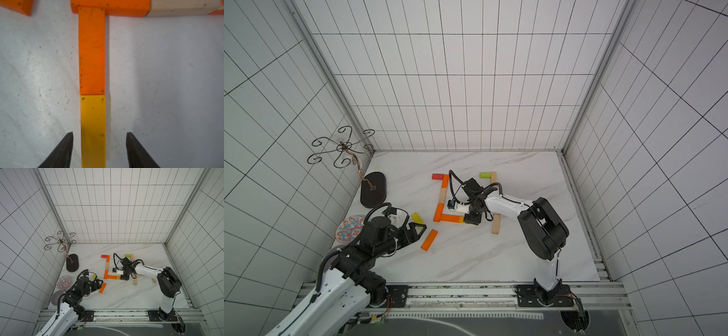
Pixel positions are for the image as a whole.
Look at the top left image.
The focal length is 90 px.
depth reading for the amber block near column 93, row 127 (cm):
10.9
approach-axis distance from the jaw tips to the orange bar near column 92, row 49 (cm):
4.5
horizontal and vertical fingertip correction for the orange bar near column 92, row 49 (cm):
0.9 left, then 7.3 up
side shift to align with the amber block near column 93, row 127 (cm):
0.8 left
